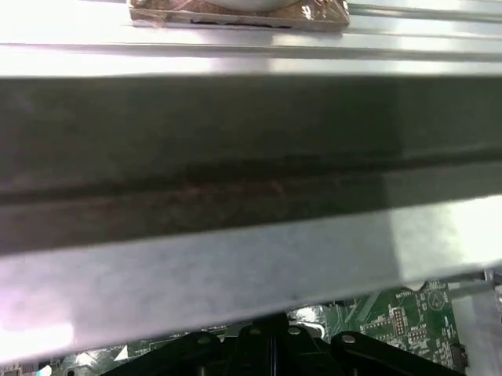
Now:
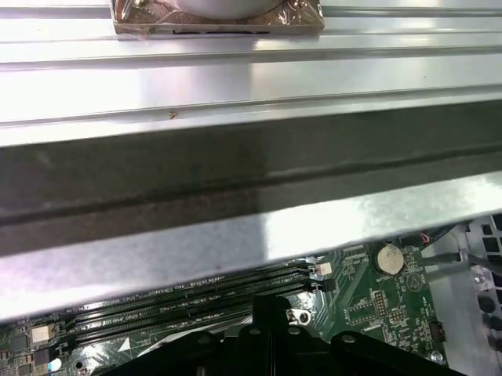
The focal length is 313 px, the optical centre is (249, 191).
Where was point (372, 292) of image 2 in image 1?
[391, 309]
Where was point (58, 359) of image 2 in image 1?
[48, 367]
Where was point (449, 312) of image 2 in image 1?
[471, 335]
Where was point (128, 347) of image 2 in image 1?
[125, 356]
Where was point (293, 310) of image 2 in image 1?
[306, 324]
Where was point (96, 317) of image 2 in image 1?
hidden
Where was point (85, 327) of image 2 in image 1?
hidden
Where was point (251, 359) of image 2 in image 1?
on the gripper
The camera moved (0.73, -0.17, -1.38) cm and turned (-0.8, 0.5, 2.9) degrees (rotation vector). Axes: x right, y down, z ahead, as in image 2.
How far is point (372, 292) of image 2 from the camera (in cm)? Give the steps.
Same point in image 1: (391, 309)
Lens distortion: small
With the camera's turn undone = (391, 309) rotated by (0.8, -0.5, -2.9) degrees = (393, 296)
Disparity in x = 393 - 372 = 21 px
Pixels from centre = 393 - 249 = 144 px
Depth = (focal length × move right - pixels from centre × move ahead) / disparity = (313 × 0.73 - 144 × (-1.38)) / 21 = (228.49 - (-198.72)) / 21 = 427.21 / 21 = 20.3 cm
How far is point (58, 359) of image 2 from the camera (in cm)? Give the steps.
Same point in image 1: (48, 367)
Lens distortion: small
With the camera's turn undone = (48, 367) rotated by (0.8, -0.5, -2.9) degrees = (55, 372)
Disparity in y = 372 - 359 = 13 px
Pixels from centre = 372 - 191 = 181 px
Depth = (focal length × move down - pixels from centre × move ahead) / disparity = (313 × (-0.17) - 181 × (-1.38)) / 13 = (-53.21 - (-249.78)) / 13 = 196.57 / 13 = 15.1 cm
